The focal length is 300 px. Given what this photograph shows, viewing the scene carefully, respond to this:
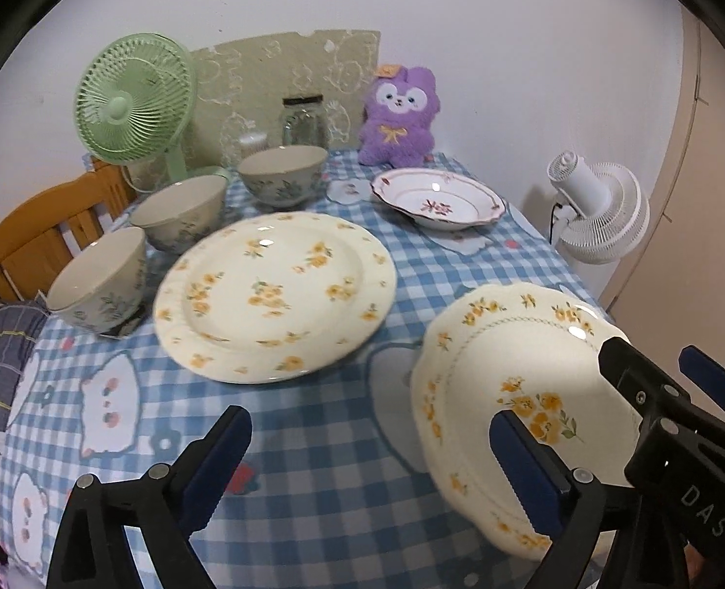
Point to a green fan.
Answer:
(134, 112)

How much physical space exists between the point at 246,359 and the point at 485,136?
69.3 cm

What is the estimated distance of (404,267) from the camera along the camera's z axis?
0.297 m

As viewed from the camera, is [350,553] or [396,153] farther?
[396,153]

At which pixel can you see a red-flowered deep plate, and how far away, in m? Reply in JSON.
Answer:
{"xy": [437, 205], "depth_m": 0.393}

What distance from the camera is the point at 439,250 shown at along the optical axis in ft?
1.053

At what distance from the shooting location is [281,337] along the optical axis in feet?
0.718

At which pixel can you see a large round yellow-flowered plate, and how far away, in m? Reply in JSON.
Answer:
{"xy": [273, 295], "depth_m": 0.257}

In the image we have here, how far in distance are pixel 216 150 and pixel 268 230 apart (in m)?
0.389

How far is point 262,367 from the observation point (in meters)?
0.171

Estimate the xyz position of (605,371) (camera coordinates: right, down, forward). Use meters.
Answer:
(0.106, 0.031, 0.096)

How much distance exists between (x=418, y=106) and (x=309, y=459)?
1.767ft

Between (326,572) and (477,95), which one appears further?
(477,95)

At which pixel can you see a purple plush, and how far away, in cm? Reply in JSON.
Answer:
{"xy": [400, 115], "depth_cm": 45.5}

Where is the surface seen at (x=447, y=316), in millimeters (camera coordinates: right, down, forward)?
(58, 15, 200)

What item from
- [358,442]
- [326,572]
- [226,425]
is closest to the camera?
[226,425]

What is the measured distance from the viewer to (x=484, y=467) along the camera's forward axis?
0.146m

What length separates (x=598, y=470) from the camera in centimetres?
13.1

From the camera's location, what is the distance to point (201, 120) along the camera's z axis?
0.471m

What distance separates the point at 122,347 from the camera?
21.6 cm

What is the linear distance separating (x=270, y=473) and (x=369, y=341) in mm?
121

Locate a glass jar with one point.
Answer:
[305,122]

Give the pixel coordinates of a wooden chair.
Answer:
(33, 237)
